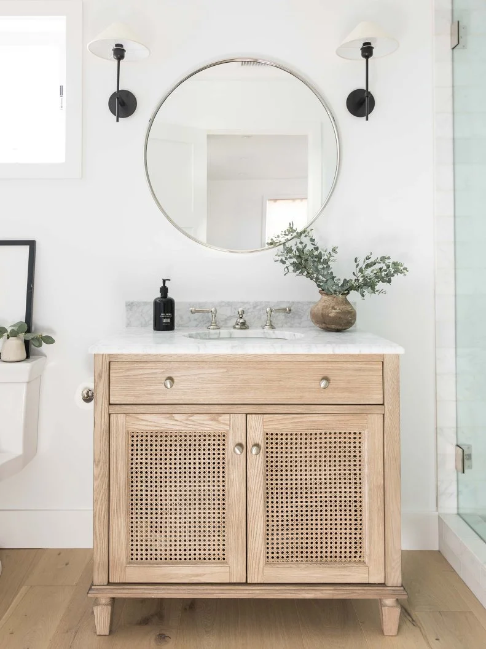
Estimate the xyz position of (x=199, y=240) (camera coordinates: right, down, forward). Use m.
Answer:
(-0.17, -0.33, 2.08)

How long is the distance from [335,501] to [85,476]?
1073mm

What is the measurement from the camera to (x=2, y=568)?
6.36 ft

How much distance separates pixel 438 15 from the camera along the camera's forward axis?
207cm

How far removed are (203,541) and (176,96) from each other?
164 cm

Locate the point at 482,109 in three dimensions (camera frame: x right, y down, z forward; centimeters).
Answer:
(84, -75, 183)

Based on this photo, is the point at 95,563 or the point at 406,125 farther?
the point at 406,125

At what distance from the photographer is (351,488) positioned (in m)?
1.54

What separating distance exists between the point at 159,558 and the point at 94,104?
1.70 metres

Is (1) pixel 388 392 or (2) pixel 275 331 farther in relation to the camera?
(2) pixel 275 331

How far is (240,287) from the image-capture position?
2.11 m

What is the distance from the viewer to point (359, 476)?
1.55 metres

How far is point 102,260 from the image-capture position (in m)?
2.10

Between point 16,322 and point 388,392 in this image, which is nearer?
point 388,392

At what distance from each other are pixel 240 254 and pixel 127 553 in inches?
45.7

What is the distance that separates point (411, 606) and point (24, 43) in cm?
262

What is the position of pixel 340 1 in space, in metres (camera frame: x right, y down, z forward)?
(0.39, -1.28, 2.06)

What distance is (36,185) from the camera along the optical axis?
2090 millimetres

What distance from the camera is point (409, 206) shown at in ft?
6.86

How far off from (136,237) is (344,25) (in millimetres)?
1183

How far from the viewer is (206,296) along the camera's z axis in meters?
2.11
